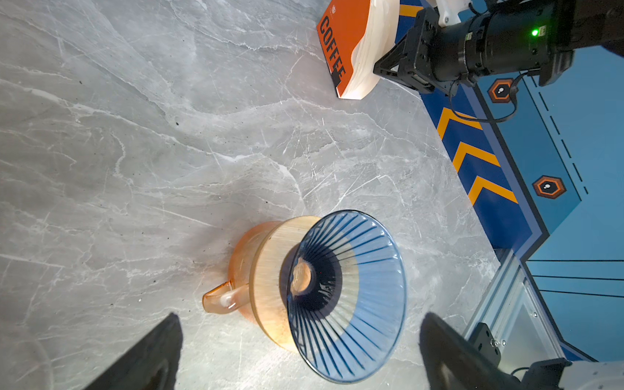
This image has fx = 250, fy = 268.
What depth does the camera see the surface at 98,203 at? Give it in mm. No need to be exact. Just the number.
219
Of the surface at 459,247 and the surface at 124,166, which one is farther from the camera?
surface at 459,247
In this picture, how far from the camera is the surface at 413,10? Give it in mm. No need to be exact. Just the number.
536
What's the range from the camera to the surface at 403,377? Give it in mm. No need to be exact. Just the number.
361
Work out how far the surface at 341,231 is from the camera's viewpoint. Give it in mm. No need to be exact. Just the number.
187
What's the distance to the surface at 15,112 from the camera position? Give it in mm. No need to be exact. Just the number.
201
